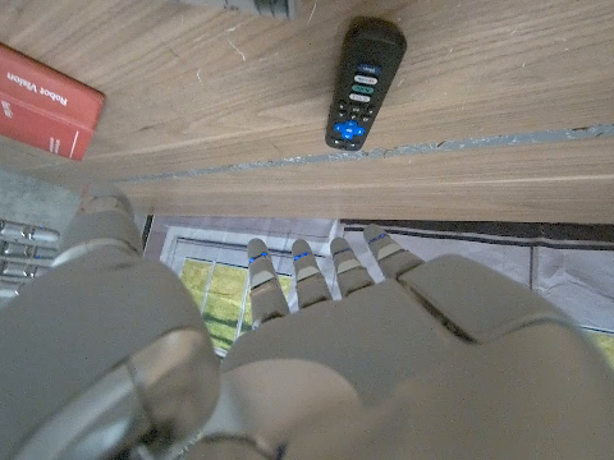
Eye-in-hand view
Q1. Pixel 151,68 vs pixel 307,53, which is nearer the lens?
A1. Pixel 307,53

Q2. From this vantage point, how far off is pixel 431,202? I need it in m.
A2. 0.459 m

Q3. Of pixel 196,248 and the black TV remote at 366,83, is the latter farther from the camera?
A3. No

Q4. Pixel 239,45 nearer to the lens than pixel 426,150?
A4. Yes

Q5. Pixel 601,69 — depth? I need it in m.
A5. 0.195 m

